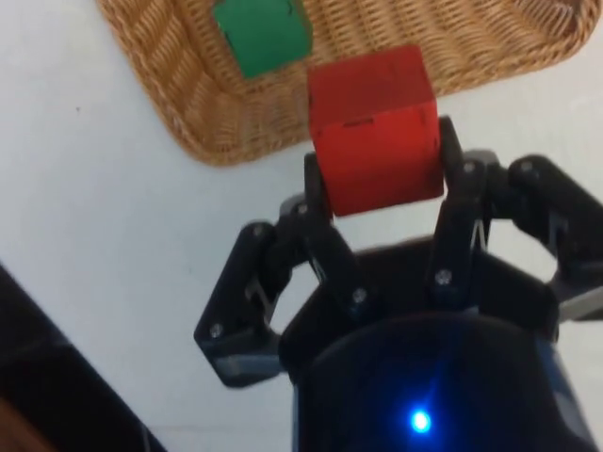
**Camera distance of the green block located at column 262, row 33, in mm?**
370mm

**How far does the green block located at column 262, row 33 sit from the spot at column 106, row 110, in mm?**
173mm

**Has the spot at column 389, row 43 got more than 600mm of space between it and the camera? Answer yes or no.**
no

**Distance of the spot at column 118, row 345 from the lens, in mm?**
657mm

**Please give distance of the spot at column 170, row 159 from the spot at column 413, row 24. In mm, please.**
230mm

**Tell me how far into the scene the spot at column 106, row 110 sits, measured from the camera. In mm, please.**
474mm

